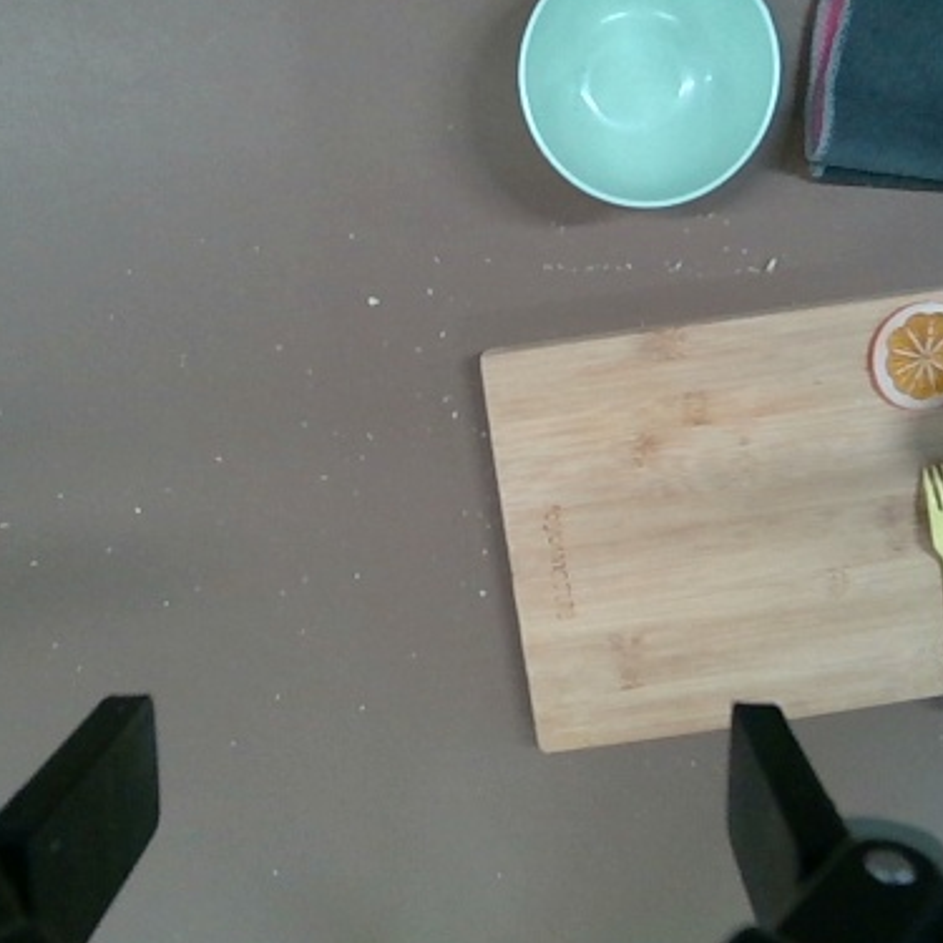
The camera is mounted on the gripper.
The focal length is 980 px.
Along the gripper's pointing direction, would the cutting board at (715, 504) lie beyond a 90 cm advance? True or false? false
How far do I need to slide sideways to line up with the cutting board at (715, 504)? Probably 12.2 cm to the right.
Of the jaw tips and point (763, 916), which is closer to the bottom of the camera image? Point (763, 916) is nearer the bottom of the camera image than the jaw tips.
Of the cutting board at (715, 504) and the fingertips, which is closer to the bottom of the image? The fingertips are nearer the bottom of the image than the cutting board at (715, 504).
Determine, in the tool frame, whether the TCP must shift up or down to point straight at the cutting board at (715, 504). Shift down.
